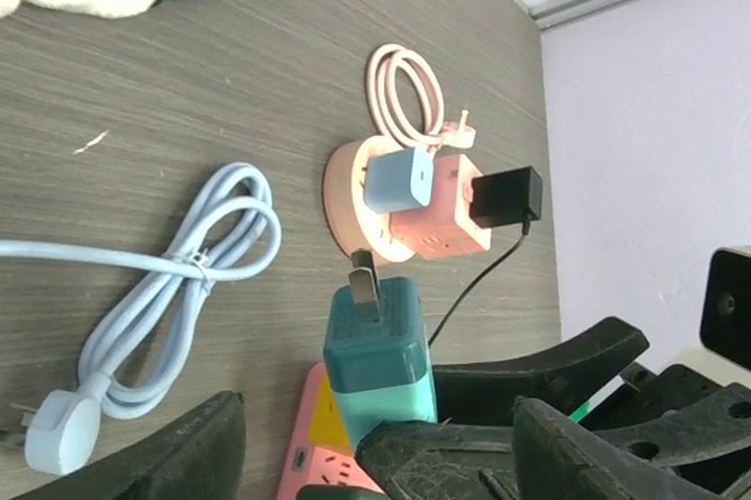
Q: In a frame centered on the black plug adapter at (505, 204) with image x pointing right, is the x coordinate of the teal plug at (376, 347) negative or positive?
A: negative
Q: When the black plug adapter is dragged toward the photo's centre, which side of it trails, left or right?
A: right
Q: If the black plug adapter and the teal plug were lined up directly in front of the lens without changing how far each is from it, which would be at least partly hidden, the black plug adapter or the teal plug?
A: the black plug adapter
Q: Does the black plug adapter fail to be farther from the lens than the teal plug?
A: no
